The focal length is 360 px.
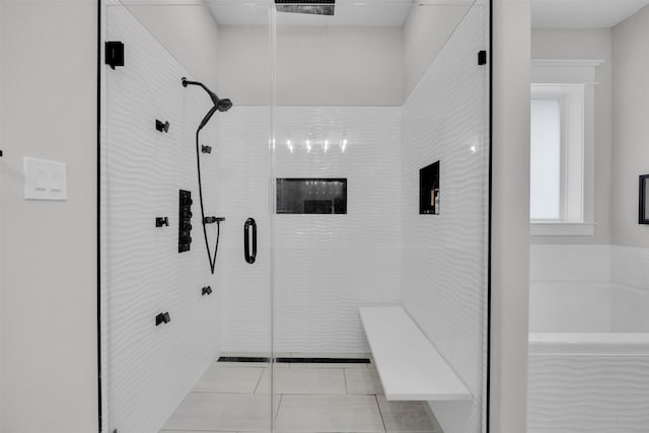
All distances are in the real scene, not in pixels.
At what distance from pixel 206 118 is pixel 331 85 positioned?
64cm

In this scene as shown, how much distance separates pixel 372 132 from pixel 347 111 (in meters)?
0.17

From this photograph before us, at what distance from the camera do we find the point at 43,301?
127cm

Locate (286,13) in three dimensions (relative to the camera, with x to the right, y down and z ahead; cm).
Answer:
(-18, -97, 173)

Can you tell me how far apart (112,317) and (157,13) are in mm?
1387

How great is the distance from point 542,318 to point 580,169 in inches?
46.4

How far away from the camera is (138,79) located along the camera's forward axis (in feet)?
5.26

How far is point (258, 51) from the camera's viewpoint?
171 cm

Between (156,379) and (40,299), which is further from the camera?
(156,379)

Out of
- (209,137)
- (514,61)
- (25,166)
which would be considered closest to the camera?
(25,166)

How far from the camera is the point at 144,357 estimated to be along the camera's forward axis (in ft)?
5.40

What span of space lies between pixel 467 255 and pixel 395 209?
420 millimetres

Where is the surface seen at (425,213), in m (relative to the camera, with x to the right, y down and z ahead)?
(0.51, -0.02, 1.84)

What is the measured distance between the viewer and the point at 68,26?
1.36 m

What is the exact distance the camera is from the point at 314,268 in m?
1.86

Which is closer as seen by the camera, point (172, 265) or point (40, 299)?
point (40, 299)

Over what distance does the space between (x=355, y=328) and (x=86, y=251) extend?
130 centimetres

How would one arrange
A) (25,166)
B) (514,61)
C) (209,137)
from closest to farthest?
(25,166) < (514,61) < (209,137)

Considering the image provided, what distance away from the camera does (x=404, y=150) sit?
1.86 meters

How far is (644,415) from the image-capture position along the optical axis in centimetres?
153

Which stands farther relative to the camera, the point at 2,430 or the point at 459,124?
the point at 459,124

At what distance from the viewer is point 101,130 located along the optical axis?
1.53 m

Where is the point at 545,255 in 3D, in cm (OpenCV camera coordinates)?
(171, 30, 279)
